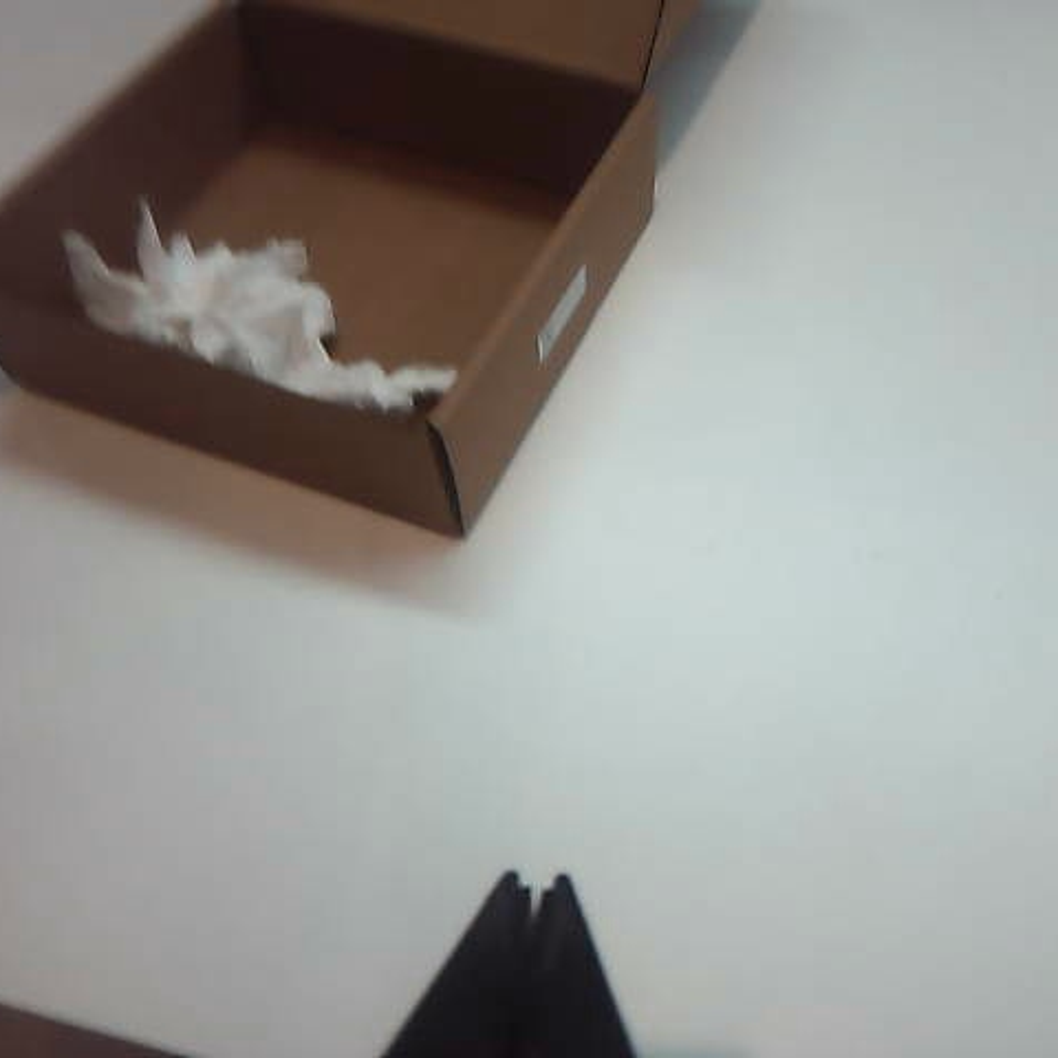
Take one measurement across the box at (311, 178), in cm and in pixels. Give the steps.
Actual span ≈ 21.4 cm
Opposite edges: (101, 106), (611, 281)
Apparent span = √((611 - 101)² + (281 - 106)²) = 539 px
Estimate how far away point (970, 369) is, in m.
0.40
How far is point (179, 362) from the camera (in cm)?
32.8
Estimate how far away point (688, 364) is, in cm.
40.4
